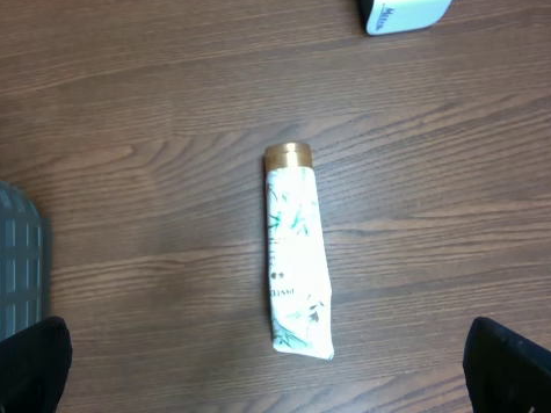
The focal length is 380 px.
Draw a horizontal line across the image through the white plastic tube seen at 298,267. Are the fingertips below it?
yes
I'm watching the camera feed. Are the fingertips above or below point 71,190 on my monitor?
below
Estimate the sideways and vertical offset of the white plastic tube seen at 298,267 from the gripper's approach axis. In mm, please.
right by 36; down by 136
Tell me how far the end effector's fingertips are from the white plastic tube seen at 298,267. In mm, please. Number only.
264
